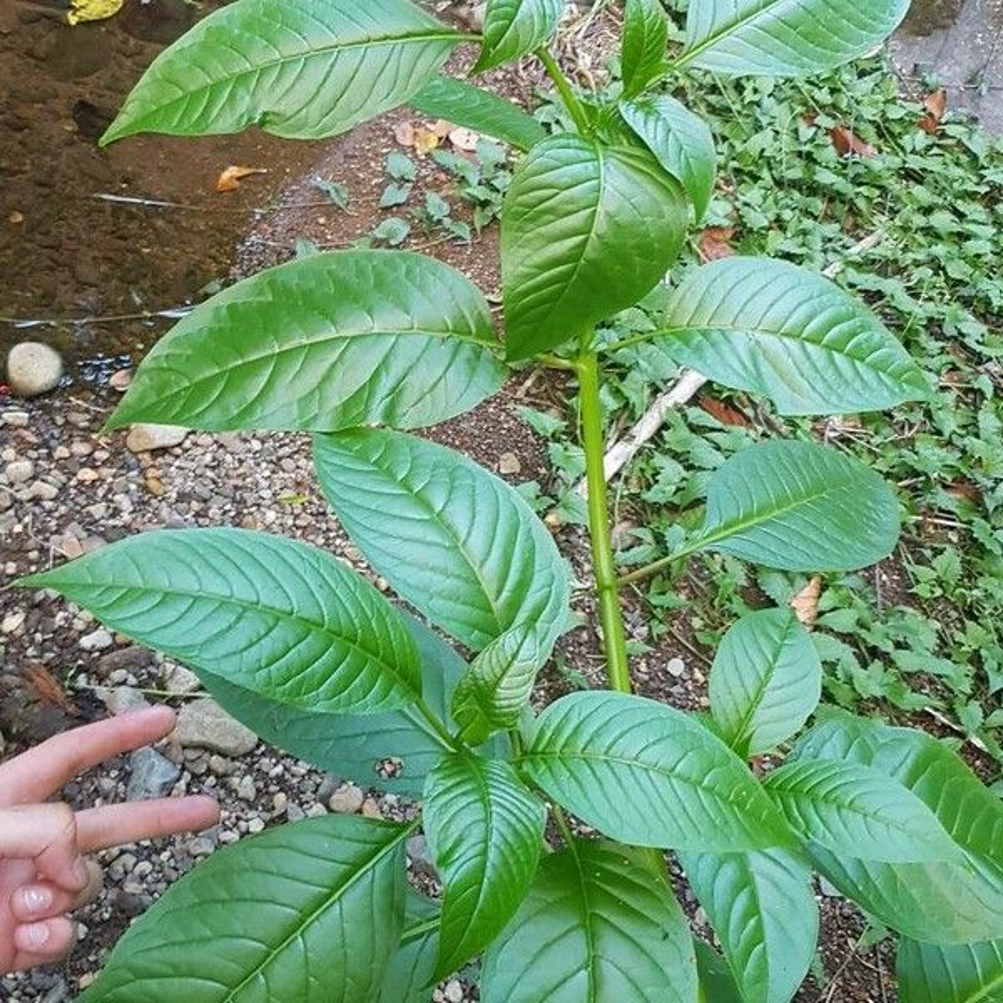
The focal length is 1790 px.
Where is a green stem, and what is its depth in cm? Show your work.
Pixel: (602, 529)
Edges: (582, 355), (622, 692)
Size in the image = sqrt((622 - 582)^2 + (692 - 355)^2) = 339 px
Real size ≈ 18.2 cm
Distance = focal length * real size / size in the image = 1790 * 18.2 / 339 = 96.1 cm
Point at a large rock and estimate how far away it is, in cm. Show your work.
Pixel: (213, 729)
Edges: (178, 716), (256, 744)
Size in the image = sqrt((256 - 178)^2 + (744 - 716)^2) = 83 px
Real size ≈ 5.9 cm
Distance = focal length * real size / size in the image = 1790 * 5.9 / 83 = 127.2 cm
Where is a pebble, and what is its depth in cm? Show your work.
Pixel: (154, 437)
Edges: (126, 440), (186, 433)
Size in the image = sqrt((186 - 126)^2 + (440 - 433)^2) = 60 px
Real size ≈ 4.8 cm
Distance = focal length * real size / size in the image = 1790 * 4.8 / 60 = 143.2 cm
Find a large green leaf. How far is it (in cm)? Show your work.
Pixel: (323, 348)
Edges: (136, 378), (490, 325)
Size in the image = sqrt((490 - 136)^2 + (378 - 325)^2) = 358 px
Real size ≈ 18.1 cm
Distance = focal length * real size / size in the image = 1790 * 18.1 / 358 = 90.5 cm
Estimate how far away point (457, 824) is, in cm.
80.9
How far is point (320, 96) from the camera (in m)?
0.87
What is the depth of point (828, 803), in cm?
87.8
